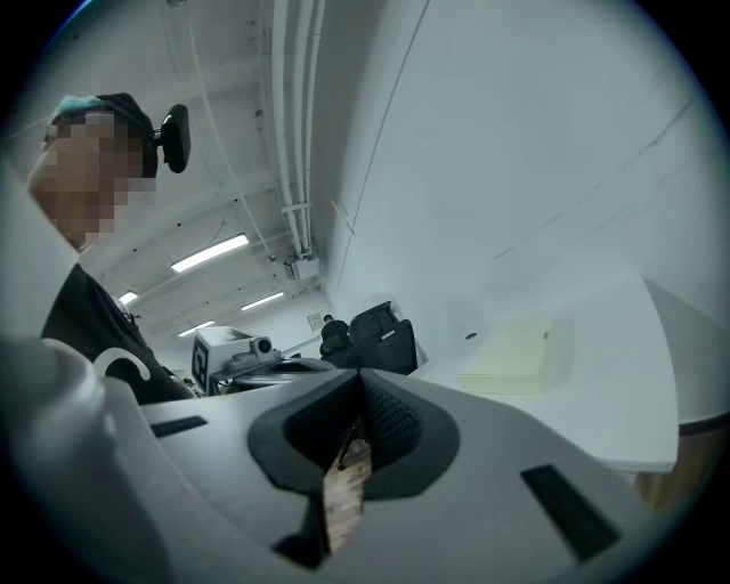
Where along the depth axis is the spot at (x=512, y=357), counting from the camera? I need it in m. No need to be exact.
0.4 meters
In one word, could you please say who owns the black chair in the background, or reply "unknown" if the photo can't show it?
Unknown
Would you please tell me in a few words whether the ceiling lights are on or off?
They are switched on.
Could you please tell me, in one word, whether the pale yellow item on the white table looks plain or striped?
Plain
